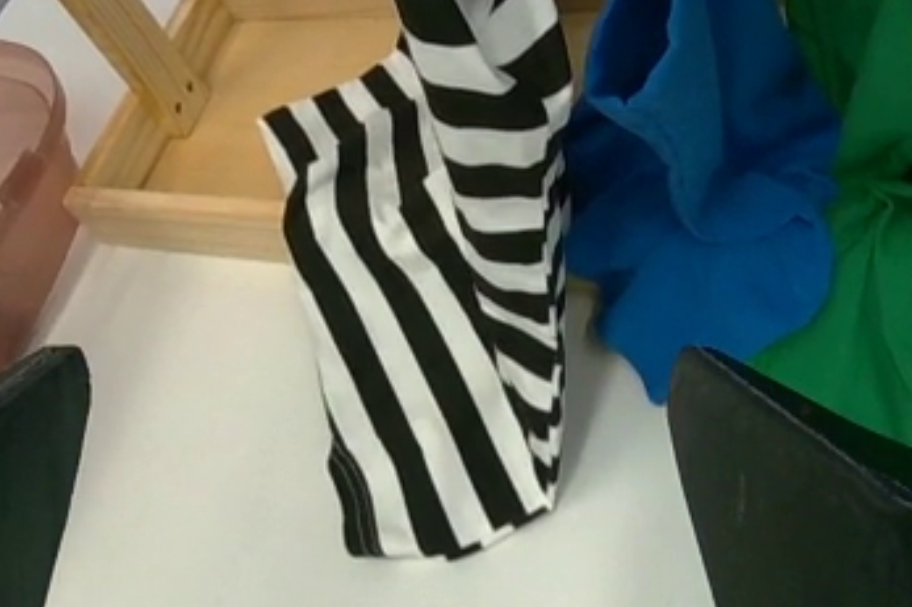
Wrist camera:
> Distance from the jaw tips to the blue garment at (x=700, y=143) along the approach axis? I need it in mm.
226 millimetres
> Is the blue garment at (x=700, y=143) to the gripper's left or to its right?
right
